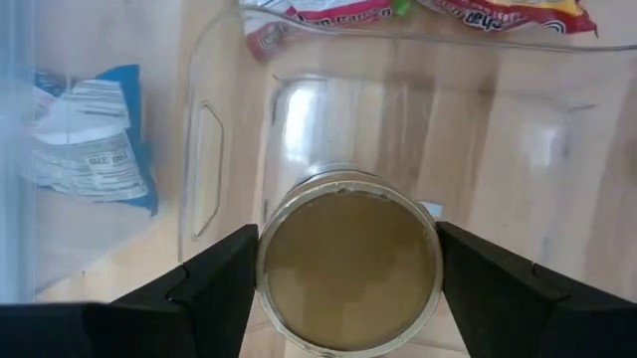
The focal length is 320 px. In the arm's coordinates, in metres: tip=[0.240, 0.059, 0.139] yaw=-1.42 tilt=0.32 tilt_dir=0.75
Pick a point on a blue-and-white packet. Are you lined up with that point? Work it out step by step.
Blue-and-white packet: pixel (90, 139)
Where the gripper would land: (350, 238)
Offset right in the image ≈ -0.197 m
Offset up in the image ≈ 0.040 m
Image right, in the arm's axes = (cos(yaw), sin(yaw)) = (cos(-1.42), sin(-1.42)) = (0.150, -0.989)
Image up, in the arm's axes = (-sin(yaw), cos(yaw)) = (0.989, 0.150)
Move = offset right · image right + offset up · image up = -0.197 · (0.150, -0.989) + 0.040 · (0.989, 0.150) = (0.010, 0.201) m
Target = tip + move = (0.240, 0.059) + (0.010, 0.201) = (0.250, 0.260) m
Distance to move = √(0.010² + 0.201²) = 0.201 m
Lined up (within 0.02 m)? 0.201 ≥ 0.02, so no
